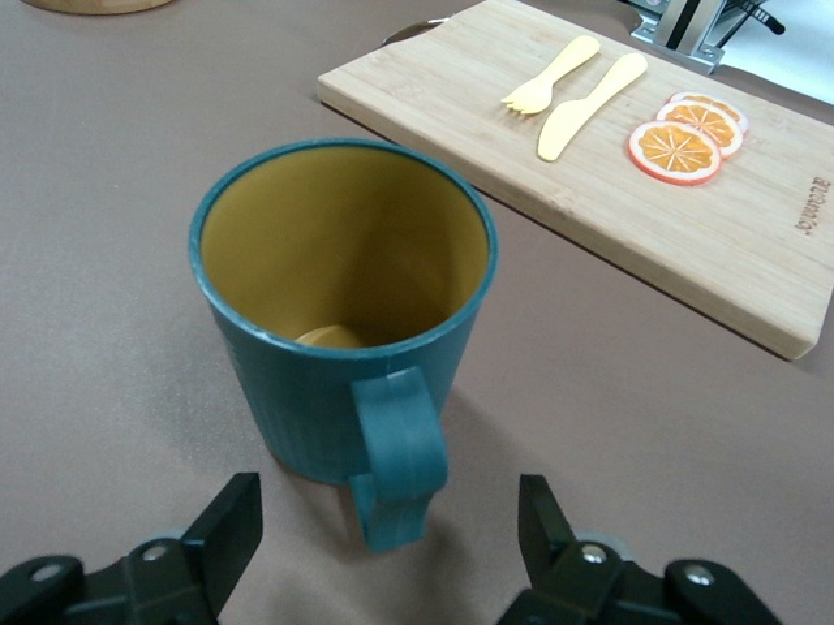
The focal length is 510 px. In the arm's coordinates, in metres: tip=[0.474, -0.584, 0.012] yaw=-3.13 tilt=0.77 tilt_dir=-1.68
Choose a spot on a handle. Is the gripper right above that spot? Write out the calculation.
Handle: at (398, 456)
Where the gripper would land: (389, 509)
Offset right in the image ≈ -0.001 m
Offset up in the image ≈ -0.008 m, ignoring height (the point only appears above the landing spot because of the viewpoint)
Image right, in the arm's axes = (cos(yaw), sin(yaw)) = (cos(-3.13), sin(-3.13)) = (-1.000, -0.012)
Image up, in the arm's axes = (-sin(yaw), cos(yaw)) = (0.012, -1.000)
Move = offset right × image right + offset up × image up = -0.001 × (-1.000, -0.012) + (-0.008) × (0.012, -1.000) = (0.001, 0.008) m
Target = tip + move = (0.474, -0.584) + (0.001, 0.008) = (0.475, -0.576) m
Length of the move = √(0.001² + 0.008²) = 0.008 m
Lined up (within 0.02 m)? 0.008 < 0.02, so yes
